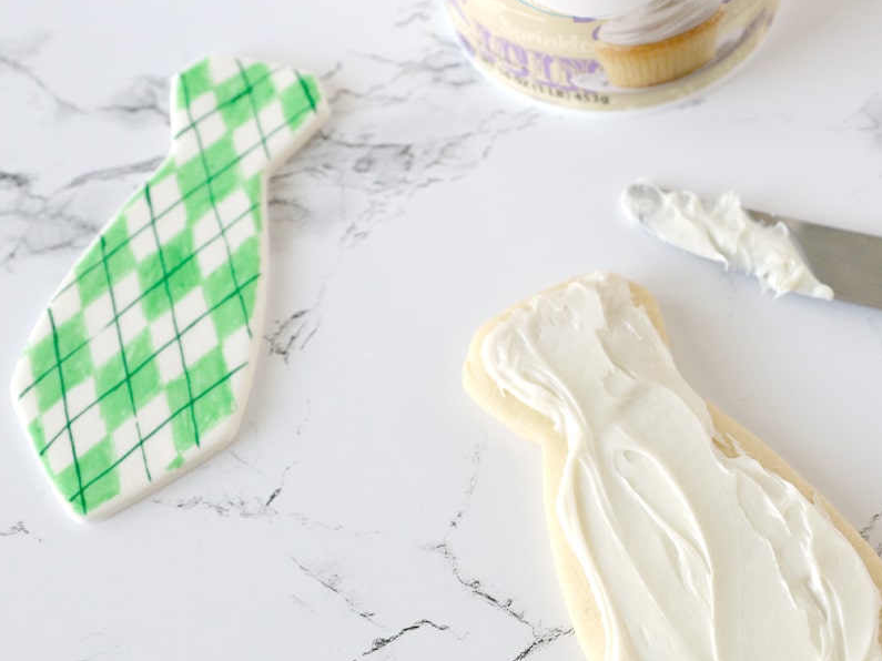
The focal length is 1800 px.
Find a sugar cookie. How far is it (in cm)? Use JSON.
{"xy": [696, 558], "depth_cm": 31.5}
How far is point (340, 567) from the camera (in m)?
0.334
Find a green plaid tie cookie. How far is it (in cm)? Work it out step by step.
Position in the image: (168, 300)
Edges: (71, 511), (267, 64)
Span in the image = sqrt((267 - 71)^2 + (511 - 64)^2) = 488 px
Real span: about 9.7 cm
Distance from the camera = focal length * real span / span in the image = 1800 * 9.7 / 488 = 35.8 cm
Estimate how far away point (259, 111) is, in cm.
37.6
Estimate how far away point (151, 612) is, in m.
0.332
